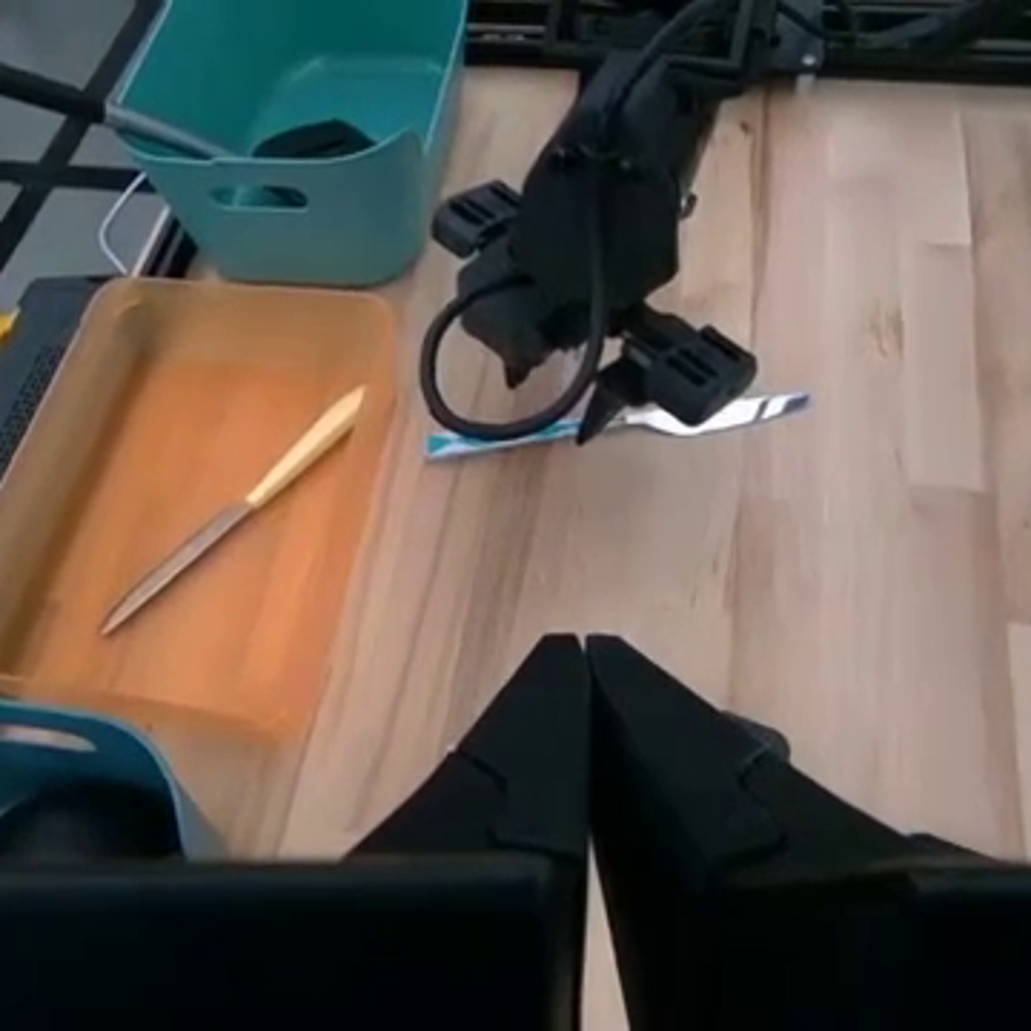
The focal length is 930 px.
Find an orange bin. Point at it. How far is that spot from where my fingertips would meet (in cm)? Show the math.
Where the fingertips would meet: at (586, 686), depth ≈ 11.0 cm
Orange bin: at (210, 368), depth ≈ 59.9 cm
Forward = object depth - fingertip depth = 59.9 - 11.0 = 48.9 cm
Right of the fingertips ≈ -19.8 cm
Down from the fingertips ≈ -12.0 cm
Distance = √(forward² + right² + down²) = √(48.9² + (-19.8)² + (-12.0)²) = 54.1 cm
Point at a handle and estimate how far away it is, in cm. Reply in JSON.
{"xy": [330, 428], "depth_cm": 55.1}
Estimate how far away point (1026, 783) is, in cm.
43.4
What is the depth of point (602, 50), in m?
0.708
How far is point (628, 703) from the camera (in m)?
0.085
